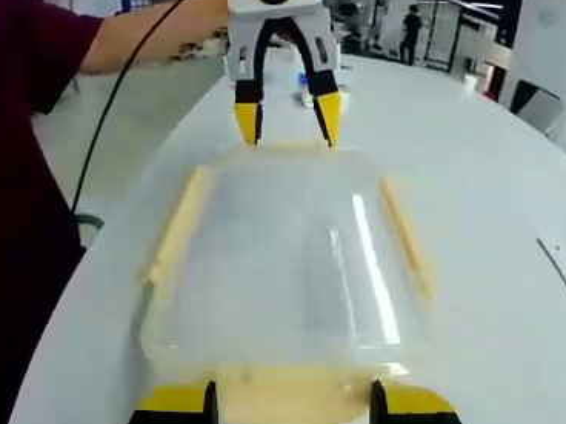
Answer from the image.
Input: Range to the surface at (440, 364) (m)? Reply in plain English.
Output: The surface at (440, 364) sits 0.218 m from the camera.
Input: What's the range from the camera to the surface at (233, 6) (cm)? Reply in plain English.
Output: The surface at (233, 6) is at a depth of 23.5 cm.
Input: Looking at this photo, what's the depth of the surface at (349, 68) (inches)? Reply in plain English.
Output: Relative to the camera, the surface at (349, 68) sits at a depth of 51.9 in.
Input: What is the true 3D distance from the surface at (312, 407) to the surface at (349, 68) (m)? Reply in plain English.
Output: The distance separating the surface at (312, 407) and the surface at (349, 68) is roughly 1.429 m.
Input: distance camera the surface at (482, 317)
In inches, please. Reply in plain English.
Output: The distance from the camera to the surface at (482, 317) is 10.1 in.
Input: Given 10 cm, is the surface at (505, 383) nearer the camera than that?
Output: No
